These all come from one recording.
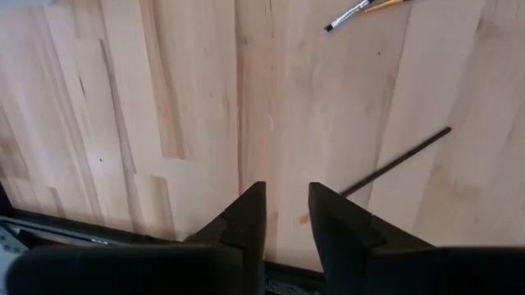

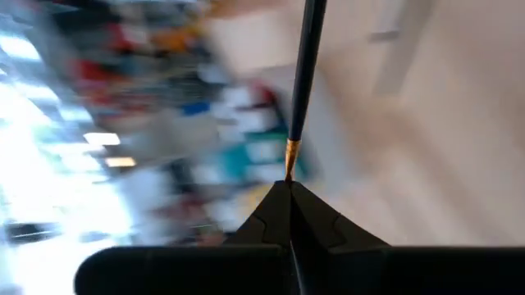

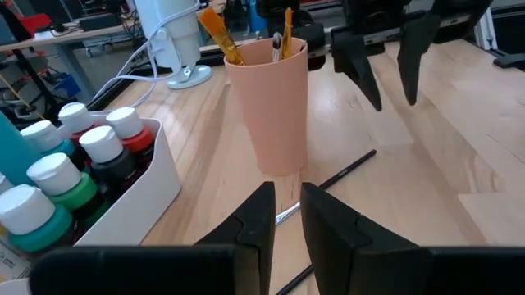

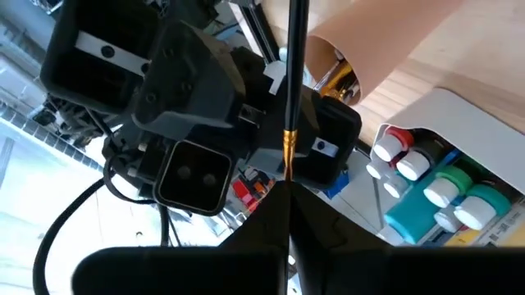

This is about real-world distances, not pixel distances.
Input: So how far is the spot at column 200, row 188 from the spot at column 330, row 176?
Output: Approximately 3.7 inches.
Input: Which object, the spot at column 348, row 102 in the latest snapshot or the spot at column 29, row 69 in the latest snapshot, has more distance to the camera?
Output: The spot at column 29, row 69 in the latest snapshot.
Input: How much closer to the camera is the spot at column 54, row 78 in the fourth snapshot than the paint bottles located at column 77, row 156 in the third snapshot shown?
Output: 5.4 inches.
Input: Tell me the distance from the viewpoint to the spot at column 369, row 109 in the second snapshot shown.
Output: Approximately 10.9 inches.
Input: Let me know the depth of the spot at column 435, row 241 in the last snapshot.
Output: Approximately 12.8 inches.
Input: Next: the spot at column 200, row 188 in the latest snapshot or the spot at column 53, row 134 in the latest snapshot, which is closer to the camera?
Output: The spot at column 200, row 188 in the latest snapshot.
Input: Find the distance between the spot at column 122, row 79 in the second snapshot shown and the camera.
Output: Approximately 107.1 inches.
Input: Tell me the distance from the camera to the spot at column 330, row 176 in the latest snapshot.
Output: Approximately 7.8 inches.
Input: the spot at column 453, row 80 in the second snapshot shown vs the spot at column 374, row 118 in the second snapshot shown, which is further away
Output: The spot at column 374, row 118 in the second snapshot shown.
